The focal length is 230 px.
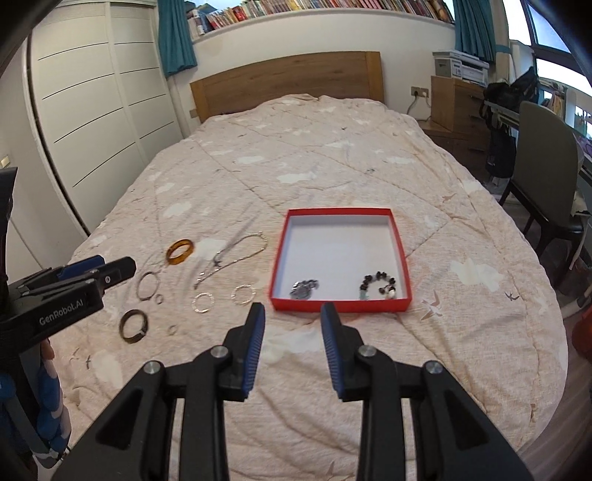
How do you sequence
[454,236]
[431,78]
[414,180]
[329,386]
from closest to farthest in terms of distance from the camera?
[329,386] < [454,236] < [414,180] < [431,78]

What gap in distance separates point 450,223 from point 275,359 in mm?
438

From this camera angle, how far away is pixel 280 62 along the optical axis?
1.314 m

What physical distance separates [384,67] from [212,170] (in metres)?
1.598

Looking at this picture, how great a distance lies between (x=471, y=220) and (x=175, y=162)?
48.17 inches

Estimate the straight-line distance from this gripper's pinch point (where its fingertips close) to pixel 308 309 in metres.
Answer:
0.198

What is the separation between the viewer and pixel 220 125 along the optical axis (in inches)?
52.63

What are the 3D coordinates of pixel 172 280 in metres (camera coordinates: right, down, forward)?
(-0.244, 0.063, 0.415)

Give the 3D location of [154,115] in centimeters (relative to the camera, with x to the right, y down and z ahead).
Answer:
(-114.4, -110.2, 137.6)

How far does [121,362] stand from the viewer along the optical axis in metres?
0.290

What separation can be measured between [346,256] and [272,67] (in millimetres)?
1732

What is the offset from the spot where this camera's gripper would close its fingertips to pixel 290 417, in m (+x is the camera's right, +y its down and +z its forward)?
(-0.004, 0.161, 0.086)

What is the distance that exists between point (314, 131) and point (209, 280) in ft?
2.928

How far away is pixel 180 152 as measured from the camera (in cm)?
109.3

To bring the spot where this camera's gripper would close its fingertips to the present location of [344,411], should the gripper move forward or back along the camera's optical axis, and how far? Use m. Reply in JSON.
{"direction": "forward", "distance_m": 0.080}

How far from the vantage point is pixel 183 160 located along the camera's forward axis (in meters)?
0.989

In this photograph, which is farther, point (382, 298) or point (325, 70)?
point (325, 70)

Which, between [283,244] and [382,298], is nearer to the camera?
[382,298]

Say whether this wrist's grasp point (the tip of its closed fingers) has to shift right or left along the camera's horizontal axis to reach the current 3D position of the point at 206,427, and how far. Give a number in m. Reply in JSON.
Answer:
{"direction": "left", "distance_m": 0.023}

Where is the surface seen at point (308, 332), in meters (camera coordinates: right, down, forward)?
(0.022, 0.113, 0.296)

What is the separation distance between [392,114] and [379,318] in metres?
1.205

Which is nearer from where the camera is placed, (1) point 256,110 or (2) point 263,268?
(2) point 263,268

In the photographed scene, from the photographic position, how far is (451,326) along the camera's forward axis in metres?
0.254

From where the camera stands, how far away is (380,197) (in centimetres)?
51.4

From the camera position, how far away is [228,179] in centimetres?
71.9

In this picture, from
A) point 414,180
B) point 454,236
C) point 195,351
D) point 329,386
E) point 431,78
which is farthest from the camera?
point 431,78

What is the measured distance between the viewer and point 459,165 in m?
0.561
